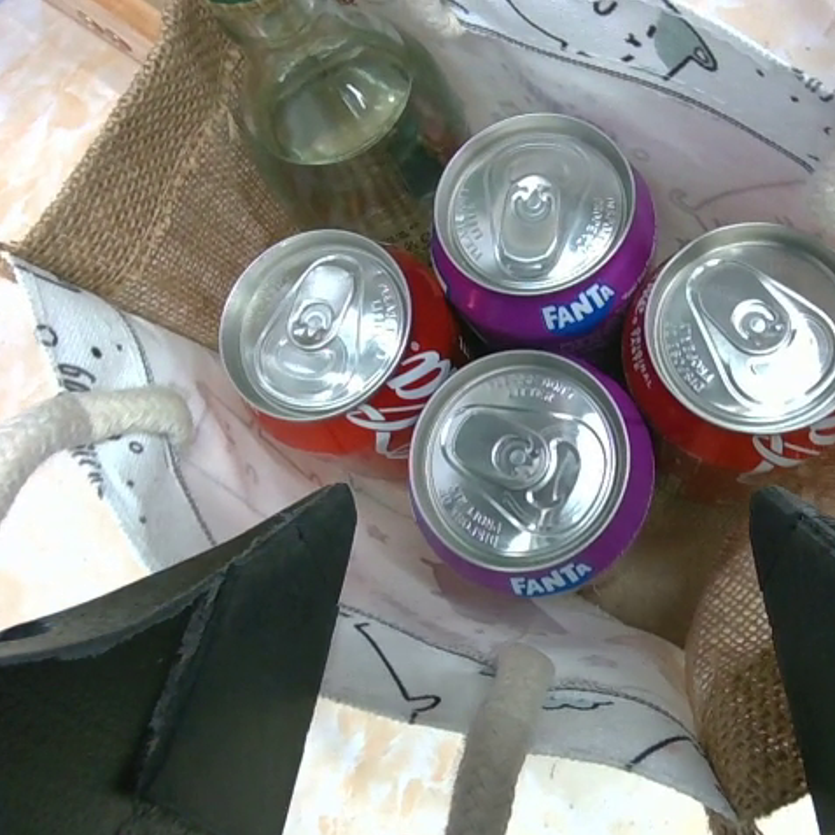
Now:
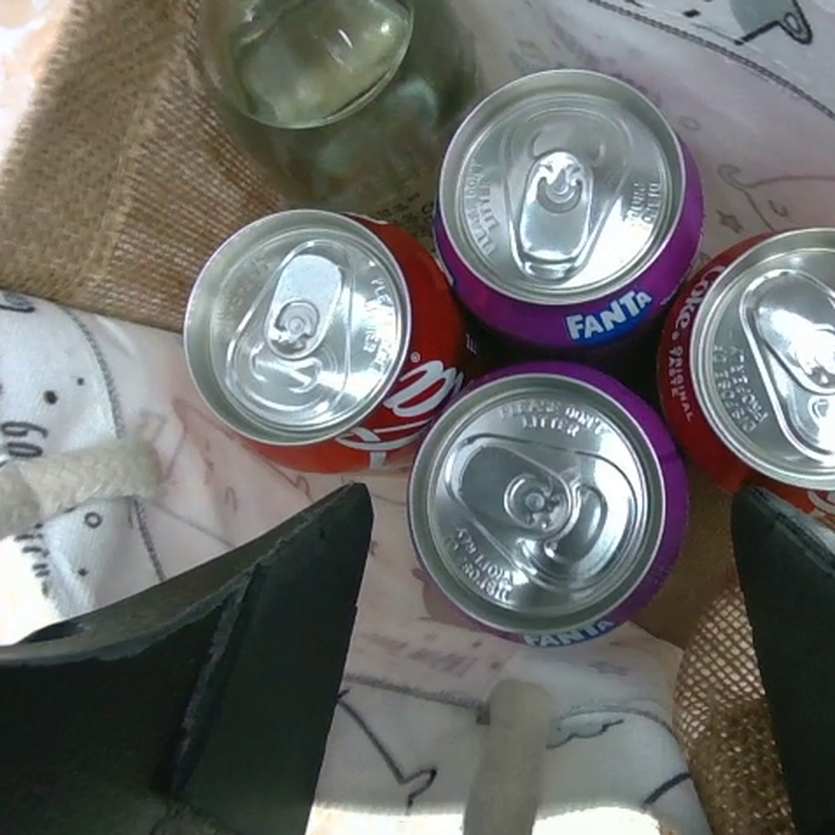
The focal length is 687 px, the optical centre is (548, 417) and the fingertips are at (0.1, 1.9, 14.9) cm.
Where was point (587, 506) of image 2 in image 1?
[562, 460]
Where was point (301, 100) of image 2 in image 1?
[322, 144]
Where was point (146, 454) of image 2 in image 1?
[178, 399]
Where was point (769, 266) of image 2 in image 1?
[708, 257]
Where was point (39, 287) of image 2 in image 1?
[85, 279]
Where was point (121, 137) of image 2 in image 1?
[169, 168]
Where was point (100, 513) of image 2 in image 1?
[142, 443]
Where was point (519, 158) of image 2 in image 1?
[499, 183]
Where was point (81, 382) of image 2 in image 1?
[119, 348]
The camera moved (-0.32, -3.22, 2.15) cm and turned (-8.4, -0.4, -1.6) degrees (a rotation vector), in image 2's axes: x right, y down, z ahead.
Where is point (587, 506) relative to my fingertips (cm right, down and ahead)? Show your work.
Same point in image 1: (562, 460)
Lens distortion: small
Without the rotation = (562, 460) rotated by (8.4, 0.4, 1.6) degrees = (567, 360)
Parallax in y = 360 - 506 = -146 px
Pixels from centre = 360 - 417 = -57 px
Depth = (focal length * move down - pixels from centre * move ahead) / parallax = (687 * (-3.22) - (-57) * 2.15) / (-146) = (-2212.14 - (-122.55)) / (-146) = -2089.59 / (-146) = 14.3 cm
Right of the camera = (x - centre x) * depth / focal length = (587 - 548) * 14.3 / 687 = 0.8 cm
Down from the camera = (y - centre y) * depth / focal length = (506 - 417) * 14.3 / 687 = 1.9 cm
Offset = (right, down, depth) - fingertips = (0.8, 1.9, 14.3) - (0.1, 1.9, 14.9) = (0.7, 0.0, -0.6) cm
Between the fingers? yes
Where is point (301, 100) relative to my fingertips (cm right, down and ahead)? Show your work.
Same point in image 1: (322, 144)
Lens distortion: small
Without the rotation = (322, 144) rotated by (8.4, 0.4, 1.6) degrees = (320, 13)
Parallax in y = 13 - 100 = -87 px
Pixels from centre = 13 - 417 = -404 px
Depth = (focal length * move down - pixels from centre * move ahead) / parallax = (687 * (-3.22) - (-404) * 2.15) / (-87) = (-2212.14 - (-868.6)) / (-87) = -1343.54 / (-87) = 15.4 cm
Right of the camera = (x - centre x) * depth / focal length = (301 - 548) * 15.4 / 687 = -5.5 cm
Down from the camera = (y - centre y) * depth / focal length = (100 - 417) * 15.4 / 687 = -7.1 cm
Offset = (right, down, depth) - fingertips = (-5.5, -7.1, 15.4) - (0.1, 1.9, 14.9) = (-5.6, -9.0, 0.5) cm
Between the fingers? no
